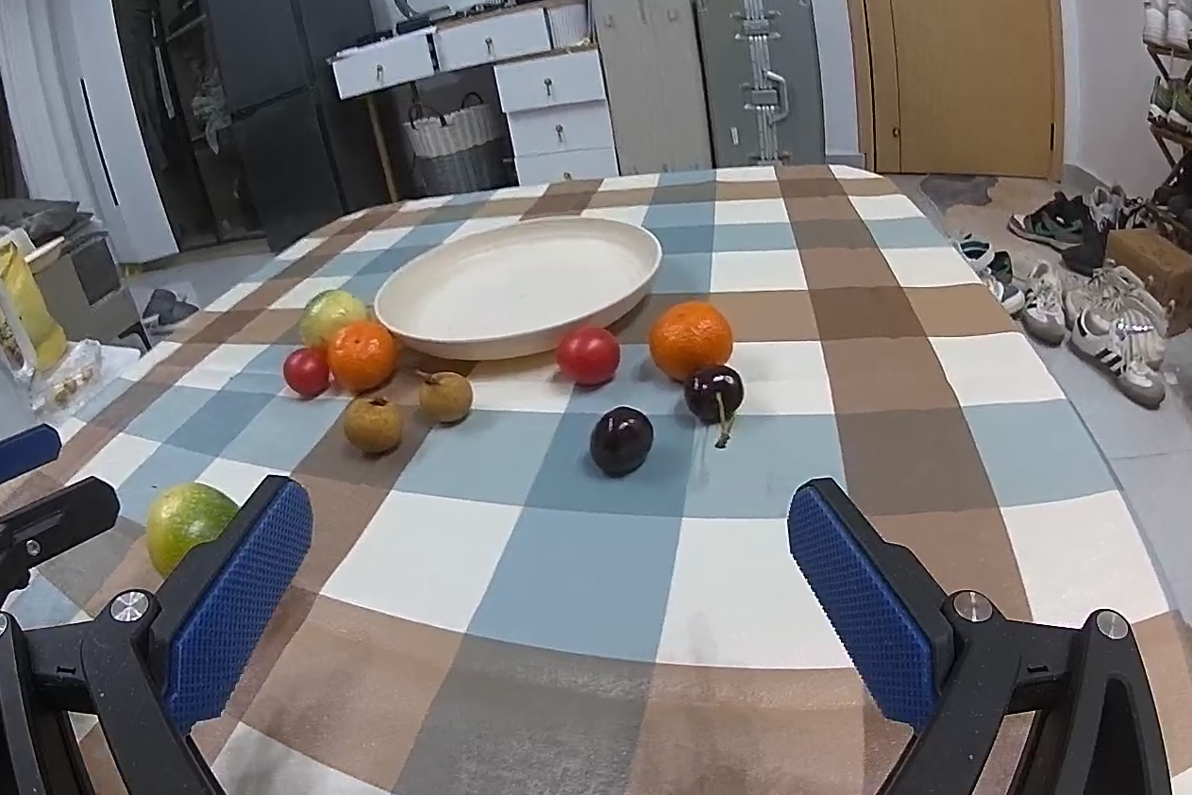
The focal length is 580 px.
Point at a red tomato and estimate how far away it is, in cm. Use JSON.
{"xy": [588, 353], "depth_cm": 28.6}
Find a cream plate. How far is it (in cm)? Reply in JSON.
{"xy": [499, 294], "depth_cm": 41.5}
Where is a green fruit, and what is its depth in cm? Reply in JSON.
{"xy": [190, 515], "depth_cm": 18.5}
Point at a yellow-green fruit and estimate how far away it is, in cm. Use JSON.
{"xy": [446, 396], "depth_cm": 28.1}
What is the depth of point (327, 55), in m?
1.98
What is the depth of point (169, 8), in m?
2.02
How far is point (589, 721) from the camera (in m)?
0.14
